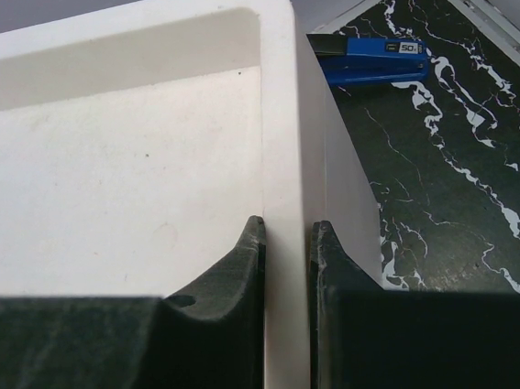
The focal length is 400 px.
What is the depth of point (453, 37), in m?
0.45
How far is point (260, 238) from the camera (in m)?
0.12
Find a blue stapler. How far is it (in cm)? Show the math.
Location: (359, 59)
Opposite edges: (368, 38), (368, 83)
Size in pixels = 83 − 38 = 45 px
Actual size ≈ 4.7 cm
Depth = focal length × actual size ÷ size in pixels = 400 × 4.7 ÷ 45 = 41.8 cm
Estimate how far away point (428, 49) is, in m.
0.45
